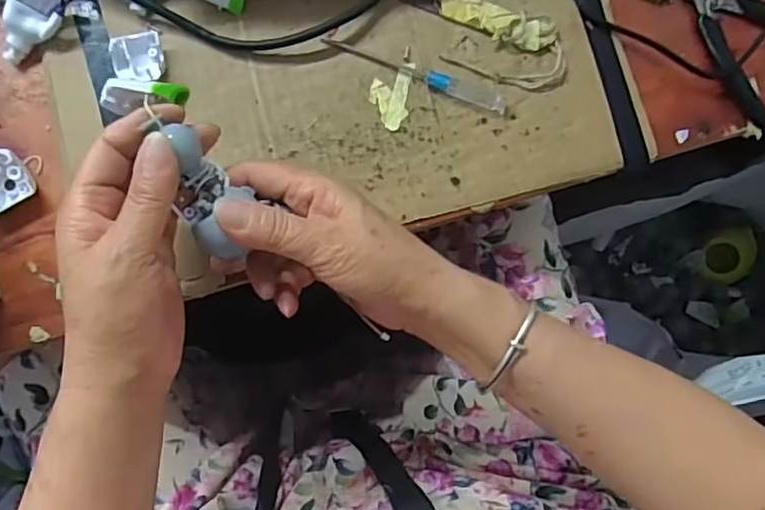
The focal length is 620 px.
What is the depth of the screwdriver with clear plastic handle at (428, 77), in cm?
39.6
